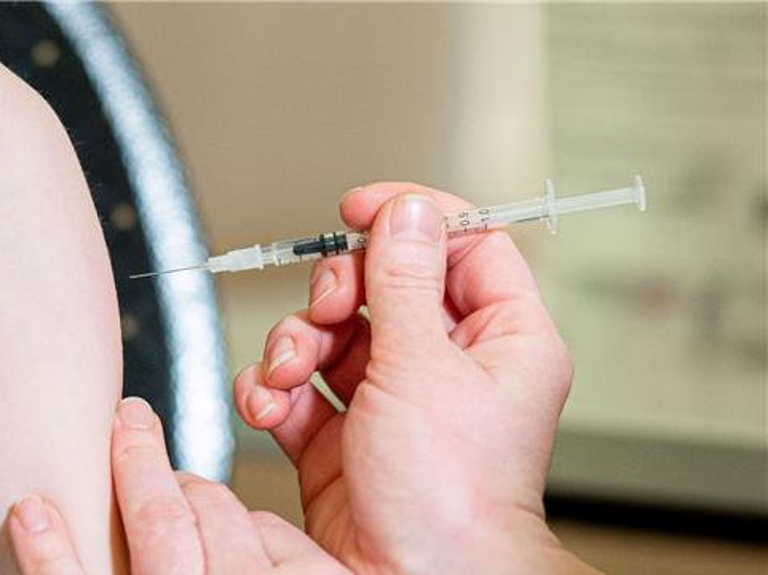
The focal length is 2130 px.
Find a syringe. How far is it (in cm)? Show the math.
Location: (452, 227)
Edge pixels: (131, 275), (639, 194)
Span in pixels = sqrt((639 - 131)^2 + (275 - 194)^2) = 514 px
Physical span ≈ 13.0 cm
Distance from the camera = focal length * physical span / span in pixels = 2130 * 13.0 / 514 = 53.9 cm
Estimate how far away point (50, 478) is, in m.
0.487
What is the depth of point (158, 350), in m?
0.588
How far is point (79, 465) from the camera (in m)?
0.491
